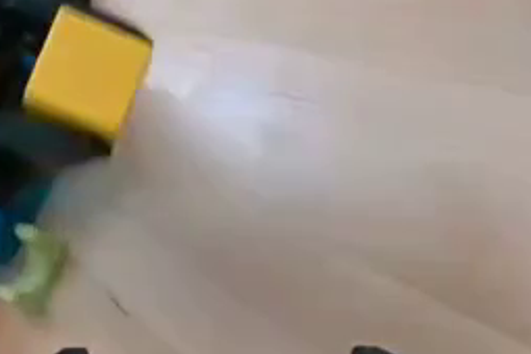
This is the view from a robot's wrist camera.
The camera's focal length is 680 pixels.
Not the length, the width: how wide is the yellow cube at (92, 65)?
[A] 1.2 inches [B] 2.2 inches [C] 0.6 inches [D] 4.2 inches
Answer: A
For this image, determine the depth of the yellow cube at (92, 65).
[A] 4.6 inches [B] 7.9 inches
Answer: B
